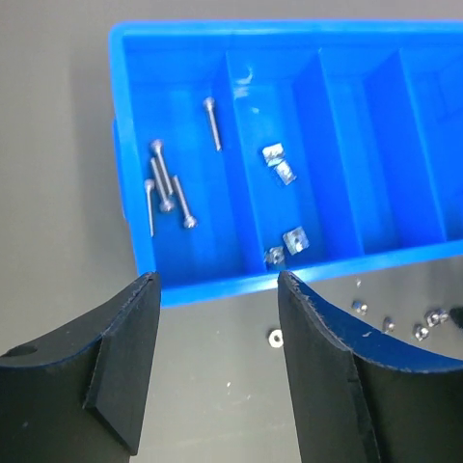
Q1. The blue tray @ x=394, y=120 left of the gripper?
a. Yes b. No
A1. b

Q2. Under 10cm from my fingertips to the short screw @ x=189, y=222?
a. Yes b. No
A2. b

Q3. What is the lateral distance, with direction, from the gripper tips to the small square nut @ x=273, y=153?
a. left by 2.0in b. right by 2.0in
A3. b

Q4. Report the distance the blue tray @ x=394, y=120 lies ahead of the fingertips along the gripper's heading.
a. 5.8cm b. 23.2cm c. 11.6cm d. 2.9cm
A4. b

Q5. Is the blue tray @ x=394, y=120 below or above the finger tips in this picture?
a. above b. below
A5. a

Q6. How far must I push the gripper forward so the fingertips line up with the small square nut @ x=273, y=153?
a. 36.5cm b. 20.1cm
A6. b

